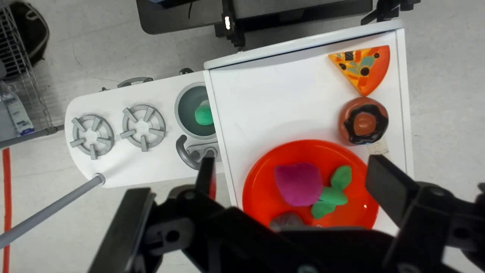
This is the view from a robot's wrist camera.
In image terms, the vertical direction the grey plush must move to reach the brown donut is up.
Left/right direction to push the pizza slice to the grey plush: left.
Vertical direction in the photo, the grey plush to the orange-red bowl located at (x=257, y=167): up.
